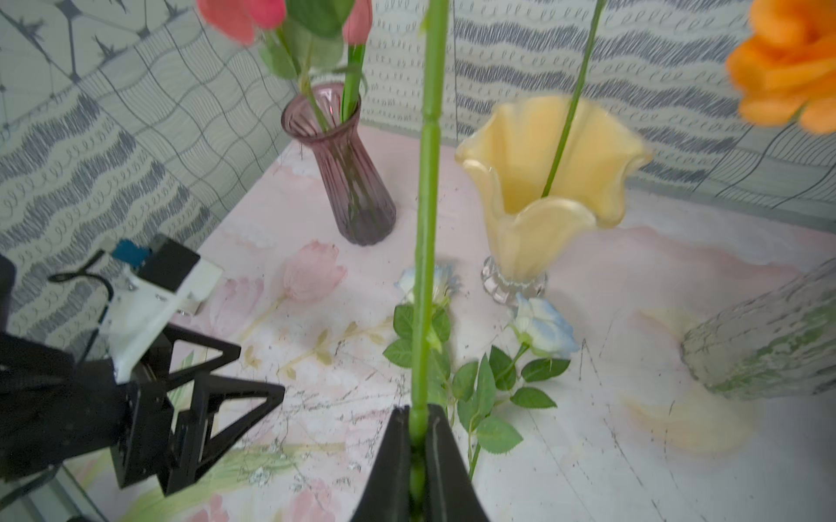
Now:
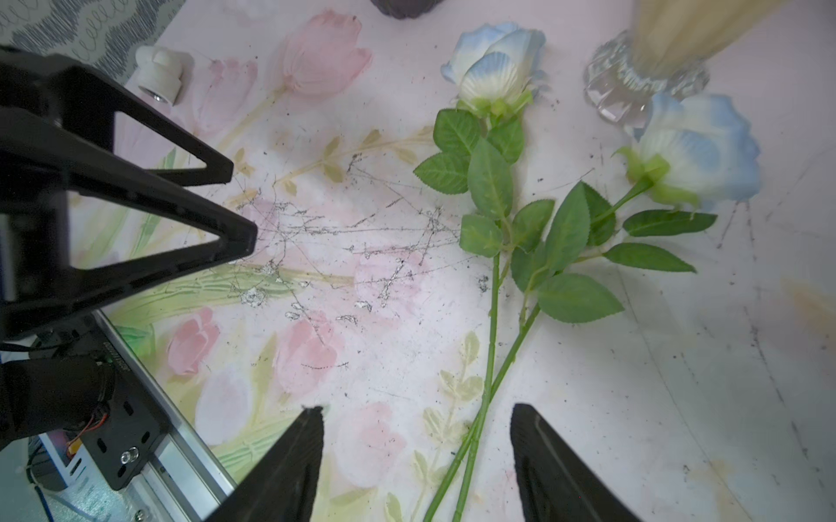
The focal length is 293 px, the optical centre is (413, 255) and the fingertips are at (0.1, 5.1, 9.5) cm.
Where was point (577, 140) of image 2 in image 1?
[484, 316]
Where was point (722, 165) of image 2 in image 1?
[556, 336]
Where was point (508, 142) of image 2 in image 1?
[441, 327]
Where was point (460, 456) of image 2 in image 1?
out of view
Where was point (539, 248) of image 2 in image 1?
[473, 398]
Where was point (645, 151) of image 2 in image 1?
[519, 328]
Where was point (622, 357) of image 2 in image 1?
[541, 472]
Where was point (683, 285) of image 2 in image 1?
[566, 410]
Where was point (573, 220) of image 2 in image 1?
[486, 379]
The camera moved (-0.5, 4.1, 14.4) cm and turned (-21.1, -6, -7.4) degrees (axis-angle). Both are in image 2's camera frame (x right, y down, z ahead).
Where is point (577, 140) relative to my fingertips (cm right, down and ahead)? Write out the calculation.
Same point in image 1: (484, 316)
Lens distortion: small, but non-square pixels can throw off triangulation
Depth by eye ≈ 26.2 cm
Right of the camera ≈ 14.7 cm
Down from the camera ≈ -9.6 cm
Offset = (right, down, depth) − fingertips = (14.7, -9.6, 26.2) − (0.1, 5.1, 9.5) = (14.6, -14.7, 16.7) cm
Between the fingers? no
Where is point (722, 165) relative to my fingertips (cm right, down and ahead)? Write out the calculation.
Same point in image 1: (556, 336)
Lens distortion: small
Without the rotation = (556, 336) rotated by (21.1, 6, 7.4) degrees = (584, 247)
Parallax in x = 584 − 722 = -138 px
Pixels from centre = 584 − 413 = 171 px
Depth = (focal length × move right − pixels from centre × move ahead) / parallax = (293 × (-0.5) − 171 × 14.4) / (-138) = (-146.5 − 2462.4) / (-138) = -2608.9 / (-138) = 18.9 cm
Right of the camera ≈ 20.0 cm
Down from the camera ≈ -5.4 cm
Offset = (right, down, depth) − fingertips = (20.0, -5.4, 18.9) − (0.1, 5.1, 9.5) = (19.9, -10.5, 9.4) cm
Between the fingers? no
